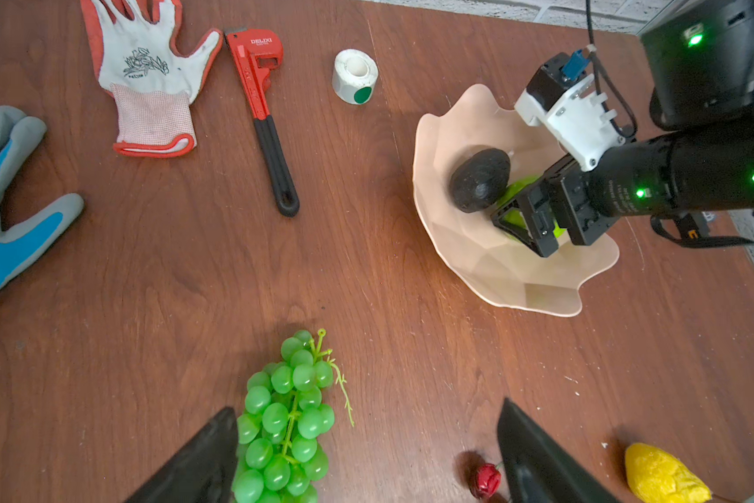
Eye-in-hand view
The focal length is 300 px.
For an observer opposite the camera and looking at it, does the red-and-white glove appear to the right of the lemon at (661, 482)? Answer: Yes.
If the left half of the photo were blacked out, could you still see the red-and-white glove? Answer: No.
If a gradient fades the image to black at its bottom edge, which of the red-and-white glove or the lemon would be dimmed more? Answer: The lemon.
To drag a cursor across this photo from the white tape roll to the lemon, which way would you move the mouse, left or right? Answer: Right.
